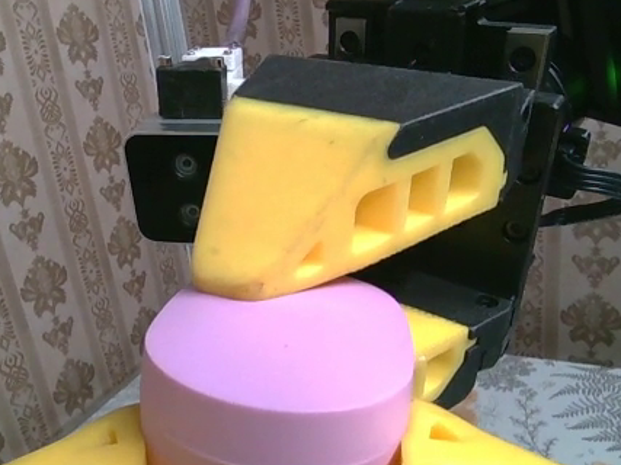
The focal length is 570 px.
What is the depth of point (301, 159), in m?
0.092
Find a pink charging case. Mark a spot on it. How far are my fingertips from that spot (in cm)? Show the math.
Where the fingertips would meet: at (271, 439), depth ≈ 9.4 cm
Pink charging case: at (277, 398), depth ≈ 6.6 cm
Ahead = object depth - fingertip depth = 6.6 - 9.4 = -2.8 cm
Right of the fingertips ≈ 0.0 cm
Down from the fingertips ≈ -1.5 cm
Total distance = √(ahead² + right² + down²) = √((-2.8)² + 0.0² + (-1.5)²) = 3.2 cm
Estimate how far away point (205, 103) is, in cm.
18.8
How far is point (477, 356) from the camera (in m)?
0.142
